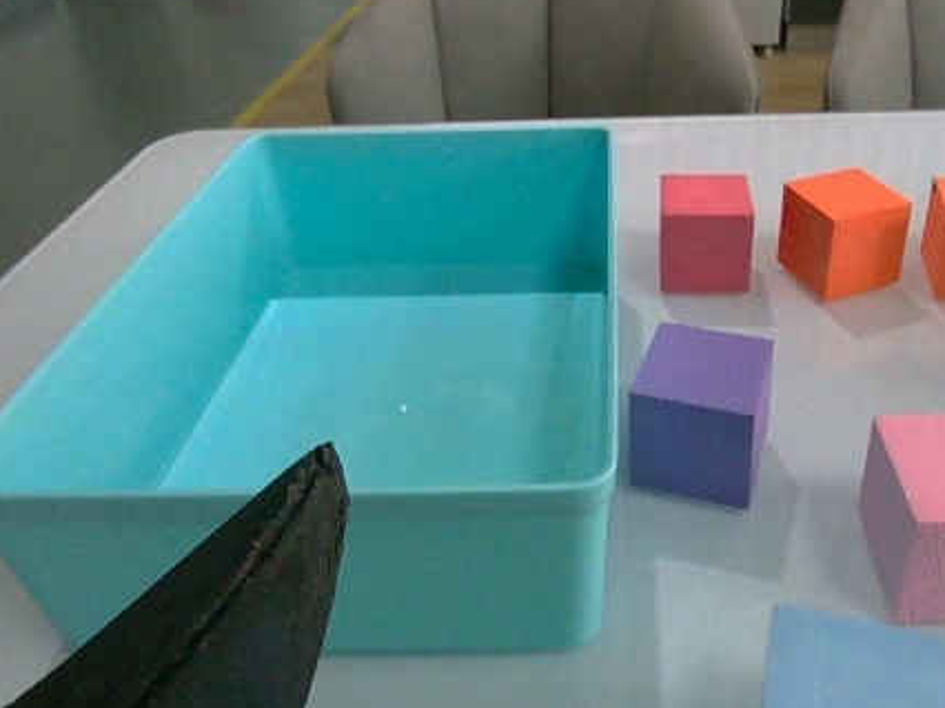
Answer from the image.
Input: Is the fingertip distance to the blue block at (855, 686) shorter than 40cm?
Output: yes
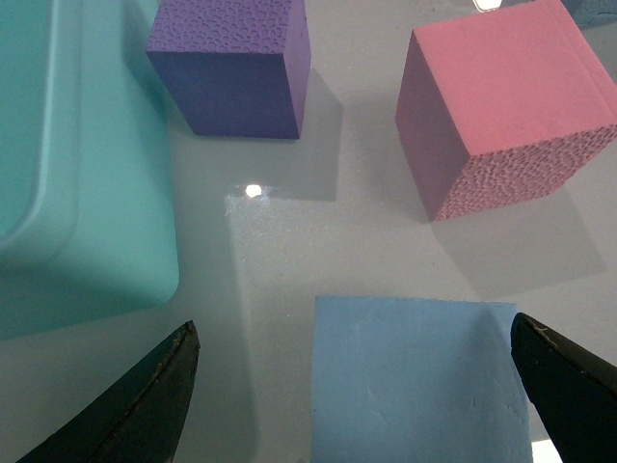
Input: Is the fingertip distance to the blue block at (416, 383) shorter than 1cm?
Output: no
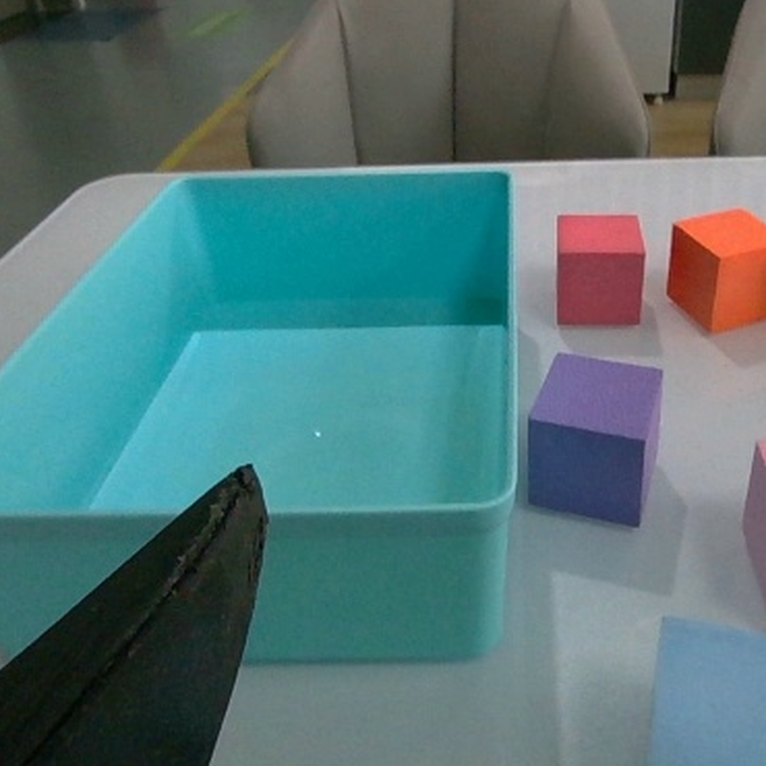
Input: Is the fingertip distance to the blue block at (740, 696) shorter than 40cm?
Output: yes
